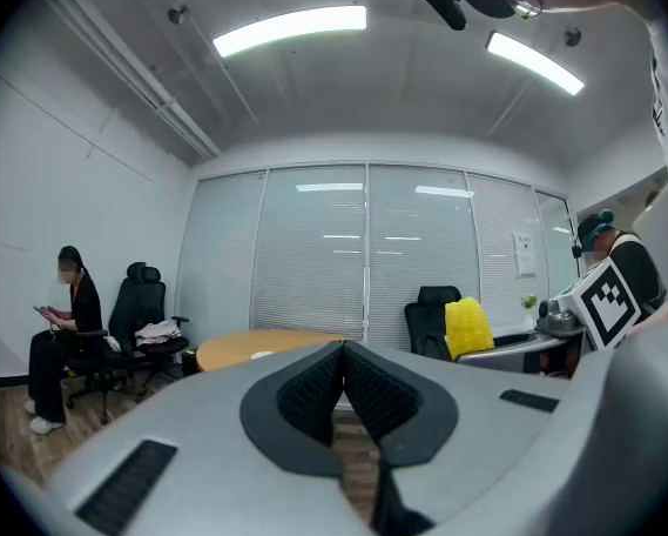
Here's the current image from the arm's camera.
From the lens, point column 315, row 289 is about 158 centimeters away.
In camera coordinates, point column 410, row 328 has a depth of 134 centimeters.
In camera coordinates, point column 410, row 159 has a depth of 159 centimeters.
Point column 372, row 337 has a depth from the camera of 146 centimeters.
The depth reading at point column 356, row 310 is 151 centimeters.
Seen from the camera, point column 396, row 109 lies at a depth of 168 centimeters.
